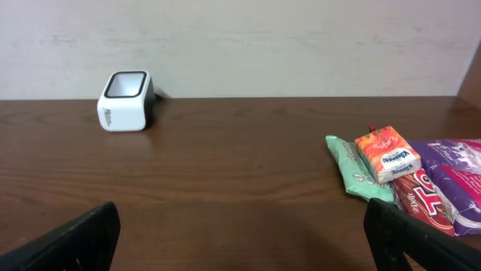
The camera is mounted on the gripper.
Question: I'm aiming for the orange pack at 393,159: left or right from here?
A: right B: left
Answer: A

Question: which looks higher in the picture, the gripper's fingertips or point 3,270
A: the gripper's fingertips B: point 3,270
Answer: A

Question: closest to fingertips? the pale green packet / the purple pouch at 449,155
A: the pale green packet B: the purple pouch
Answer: A

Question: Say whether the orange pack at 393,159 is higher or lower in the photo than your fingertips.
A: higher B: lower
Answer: A

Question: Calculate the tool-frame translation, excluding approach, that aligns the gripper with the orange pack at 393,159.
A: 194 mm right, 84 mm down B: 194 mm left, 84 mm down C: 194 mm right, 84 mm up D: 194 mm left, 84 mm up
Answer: A

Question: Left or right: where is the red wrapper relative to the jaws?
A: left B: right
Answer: B

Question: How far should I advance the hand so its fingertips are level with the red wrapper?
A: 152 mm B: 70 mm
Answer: A

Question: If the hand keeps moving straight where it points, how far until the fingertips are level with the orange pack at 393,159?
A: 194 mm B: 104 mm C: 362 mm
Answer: A

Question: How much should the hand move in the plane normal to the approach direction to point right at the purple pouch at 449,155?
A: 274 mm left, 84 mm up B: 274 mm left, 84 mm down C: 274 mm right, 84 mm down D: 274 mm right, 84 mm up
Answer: C

